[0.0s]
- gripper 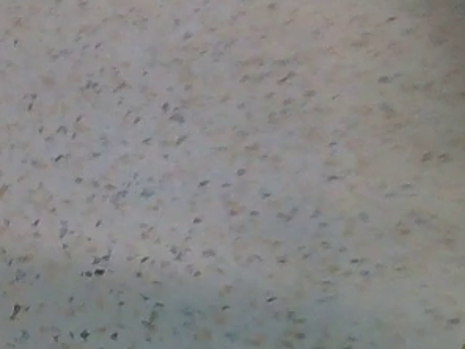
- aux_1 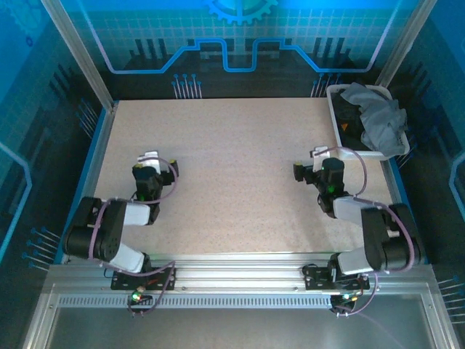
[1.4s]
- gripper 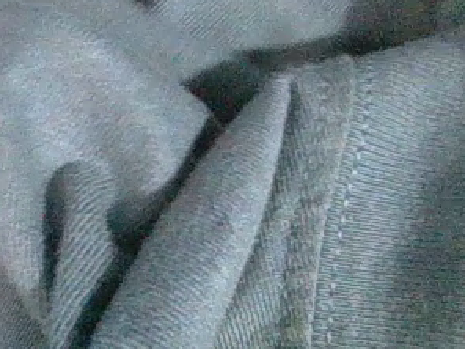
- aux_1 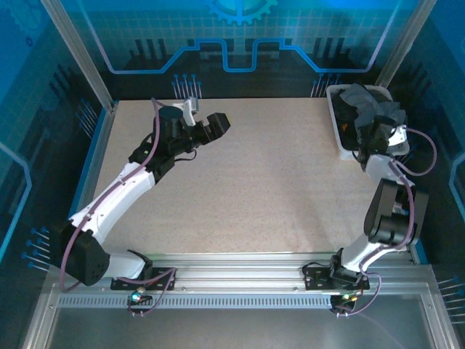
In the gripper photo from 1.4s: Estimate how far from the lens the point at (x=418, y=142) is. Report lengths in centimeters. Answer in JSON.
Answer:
{"result_cm": 12}
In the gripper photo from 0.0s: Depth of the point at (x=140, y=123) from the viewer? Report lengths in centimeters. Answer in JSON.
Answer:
{"result_cm": 23}
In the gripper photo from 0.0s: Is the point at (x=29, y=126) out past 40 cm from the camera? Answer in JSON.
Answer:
{"result": false}
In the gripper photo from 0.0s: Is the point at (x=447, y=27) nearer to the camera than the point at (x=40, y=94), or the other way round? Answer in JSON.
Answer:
{"result": "point at (x=40, y=94)"}
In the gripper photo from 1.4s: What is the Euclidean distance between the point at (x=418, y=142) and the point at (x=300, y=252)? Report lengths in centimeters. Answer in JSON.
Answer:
{"result_cm": 3}
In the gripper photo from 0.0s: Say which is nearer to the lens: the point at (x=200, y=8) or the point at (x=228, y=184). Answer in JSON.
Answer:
{"result": "point at (x=228, y=184)"}
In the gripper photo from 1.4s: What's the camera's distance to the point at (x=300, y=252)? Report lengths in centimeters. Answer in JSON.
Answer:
{"result_cm": 11}
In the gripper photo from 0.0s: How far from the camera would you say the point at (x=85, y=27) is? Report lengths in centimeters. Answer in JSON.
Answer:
{"result_cm": 25}
